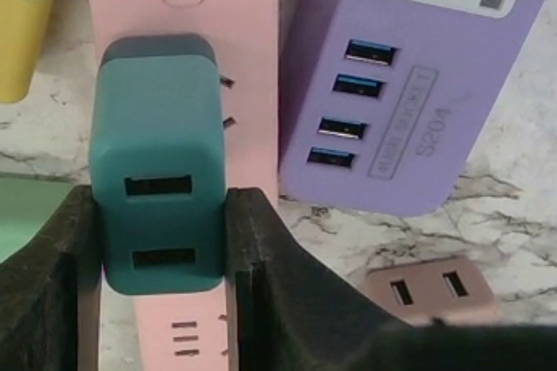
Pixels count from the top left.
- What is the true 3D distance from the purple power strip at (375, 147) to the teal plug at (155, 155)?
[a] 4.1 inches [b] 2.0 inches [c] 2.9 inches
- c
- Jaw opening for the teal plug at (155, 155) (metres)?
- 0.025 metres.
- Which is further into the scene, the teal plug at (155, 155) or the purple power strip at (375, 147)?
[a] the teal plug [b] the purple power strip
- b
